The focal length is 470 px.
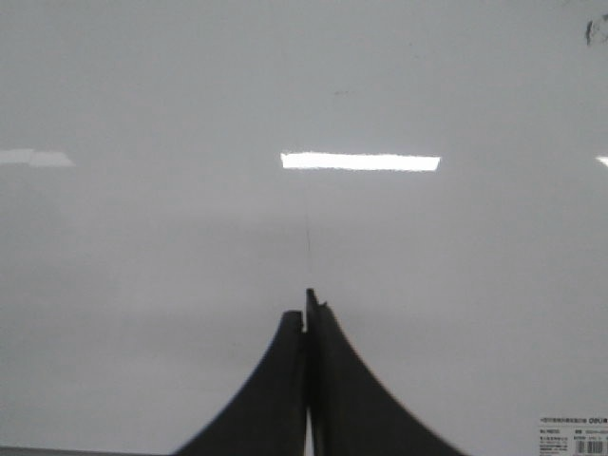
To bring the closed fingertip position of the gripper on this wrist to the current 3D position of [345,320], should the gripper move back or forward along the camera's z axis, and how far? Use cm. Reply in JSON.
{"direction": "forward", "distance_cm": 19.8}

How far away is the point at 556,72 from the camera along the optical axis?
0.293 m

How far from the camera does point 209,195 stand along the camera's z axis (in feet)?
1.020

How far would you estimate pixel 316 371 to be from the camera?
86mm

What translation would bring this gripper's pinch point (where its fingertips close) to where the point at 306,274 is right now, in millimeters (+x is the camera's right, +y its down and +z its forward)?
(1, 6, 196)

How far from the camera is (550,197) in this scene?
11.77 inches

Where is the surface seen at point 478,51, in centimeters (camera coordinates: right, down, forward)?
(11.1, -10.3, 29.5)

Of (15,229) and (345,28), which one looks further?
(15,229)

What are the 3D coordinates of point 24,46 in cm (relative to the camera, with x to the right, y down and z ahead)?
(-18.3, -11.3, 31.1)

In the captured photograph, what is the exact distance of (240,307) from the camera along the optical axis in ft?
1.037

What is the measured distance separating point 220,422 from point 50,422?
1.074 feet

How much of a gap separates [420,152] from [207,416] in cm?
22.8

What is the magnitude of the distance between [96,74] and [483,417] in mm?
341

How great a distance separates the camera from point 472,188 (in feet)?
0.988

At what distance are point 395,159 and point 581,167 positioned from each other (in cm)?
11.5

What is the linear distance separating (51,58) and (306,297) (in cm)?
23.1

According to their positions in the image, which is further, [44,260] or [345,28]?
[44,260]

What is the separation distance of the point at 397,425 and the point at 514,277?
0.268 meters

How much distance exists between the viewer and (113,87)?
0.309 m

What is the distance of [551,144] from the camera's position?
29.7cm

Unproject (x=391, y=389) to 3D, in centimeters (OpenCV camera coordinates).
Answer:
(6.1, 11.6, 31.6)

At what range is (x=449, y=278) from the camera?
0.308 meters

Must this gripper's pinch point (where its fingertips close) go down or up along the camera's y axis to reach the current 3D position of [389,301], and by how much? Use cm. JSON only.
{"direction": "down", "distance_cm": 2.4}

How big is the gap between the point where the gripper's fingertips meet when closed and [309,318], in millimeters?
10
